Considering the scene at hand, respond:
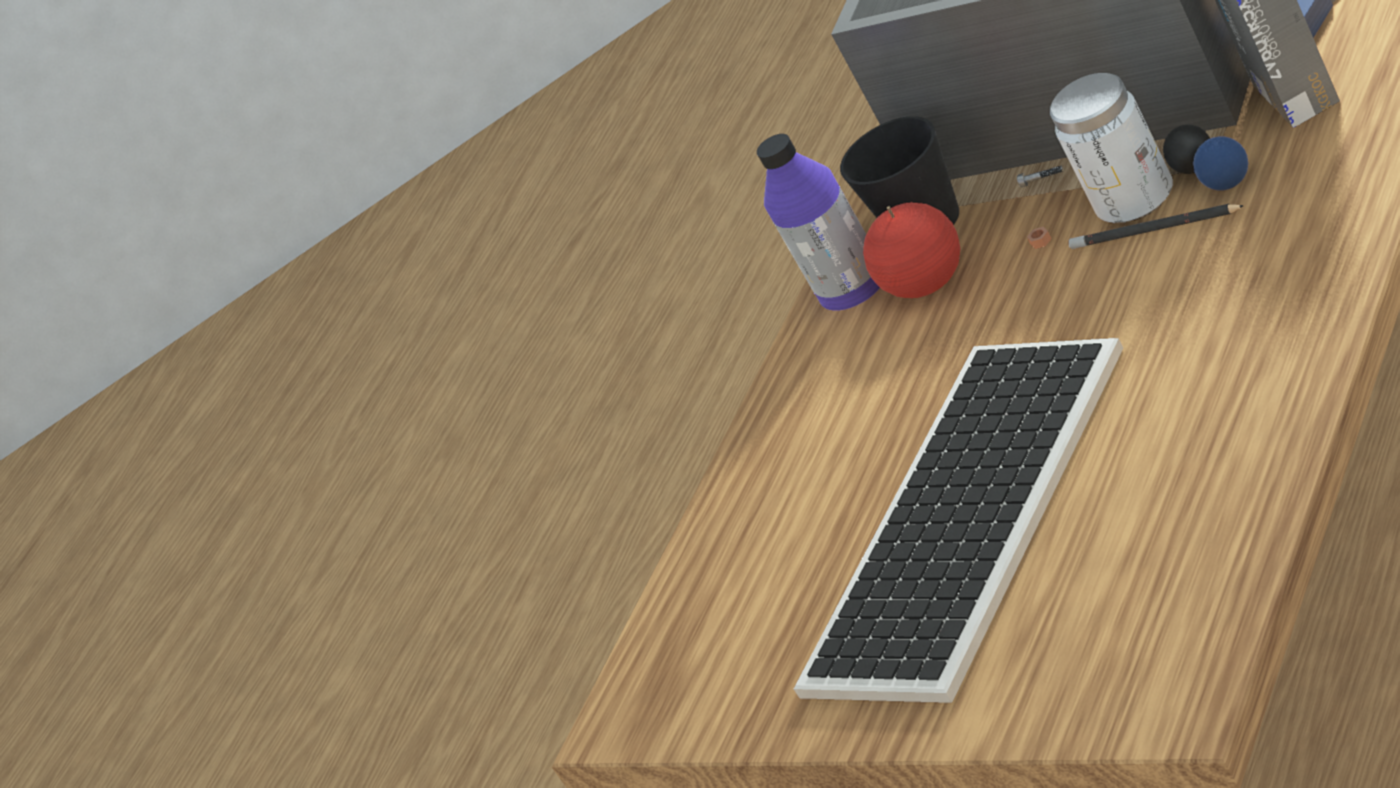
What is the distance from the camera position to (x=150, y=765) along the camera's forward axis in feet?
13.238

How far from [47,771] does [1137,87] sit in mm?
2284

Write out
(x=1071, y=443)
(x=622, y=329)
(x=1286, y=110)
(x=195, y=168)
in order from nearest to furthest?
(x=1071, y=443), (x=1286, y=110), (x=622, y=329), (x=195, y=168)

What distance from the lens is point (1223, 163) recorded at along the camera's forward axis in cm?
232.1

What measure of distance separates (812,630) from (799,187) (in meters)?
0.415

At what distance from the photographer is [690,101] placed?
4.729 m

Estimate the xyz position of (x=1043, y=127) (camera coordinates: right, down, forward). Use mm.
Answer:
(288, -223, 2476)

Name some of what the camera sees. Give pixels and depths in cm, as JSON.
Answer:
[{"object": "keyboard", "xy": [959, 524], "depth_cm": 216.3}, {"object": "bolt", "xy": [1038, 175], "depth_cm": 247.7}]

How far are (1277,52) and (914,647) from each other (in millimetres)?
596

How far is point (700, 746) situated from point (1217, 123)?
2.279 feet

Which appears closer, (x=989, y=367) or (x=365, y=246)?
(x=989, y=367)

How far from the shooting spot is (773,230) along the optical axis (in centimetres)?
431.9

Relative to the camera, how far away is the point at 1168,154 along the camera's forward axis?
7.781 feet

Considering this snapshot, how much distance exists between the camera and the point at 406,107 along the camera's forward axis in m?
4.927

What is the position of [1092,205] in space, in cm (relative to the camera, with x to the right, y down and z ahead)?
(31.7, -15.2, 238.7)

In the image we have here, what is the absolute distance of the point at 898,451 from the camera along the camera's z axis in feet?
7.525

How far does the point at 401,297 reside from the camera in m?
4.690

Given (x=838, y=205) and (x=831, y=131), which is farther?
(x=831, y=131)
